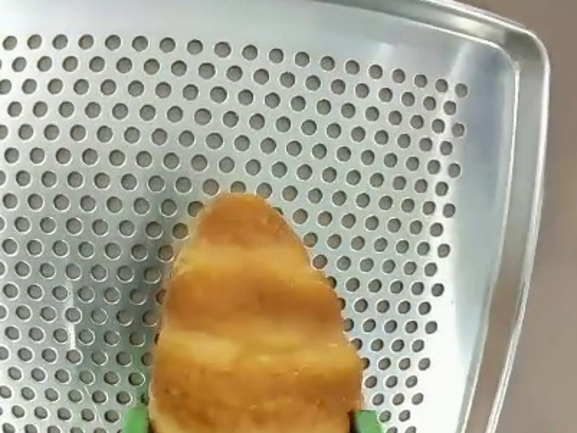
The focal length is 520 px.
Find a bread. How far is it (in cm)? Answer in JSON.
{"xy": [256, 371], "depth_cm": 12.0}
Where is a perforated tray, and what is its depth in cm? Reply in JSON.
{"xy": [16, 124], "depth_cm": 14.0}
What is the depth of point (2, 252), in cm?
14.9
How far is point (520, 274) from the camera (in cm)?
17.1
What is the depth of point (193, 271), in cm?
12.5
